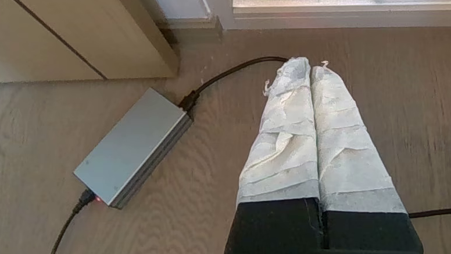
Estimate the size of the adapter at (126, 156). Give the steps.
True span ~ 20.5 cm
Opposite edges: (95, 192), (174, 104)
Apparent span = sqrt((174 - 95)**2 + (192 - 104)**2) = 118 px
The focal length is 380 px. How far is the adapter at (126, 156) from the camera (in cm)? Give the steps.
Distance = focal length * true span / apparent span = 380 * 20.5 / 118 = 66.0 cm
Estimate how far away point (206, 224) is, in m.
0.677
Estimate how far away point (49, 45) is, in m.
0.667
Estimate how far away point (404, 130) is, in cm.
72.9
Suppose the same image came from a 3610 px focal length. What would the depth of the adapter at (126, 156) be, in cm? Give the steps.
Distance = focal length * true span / apparent span = 3610 * 20.5 / 118 = 627.2 cm
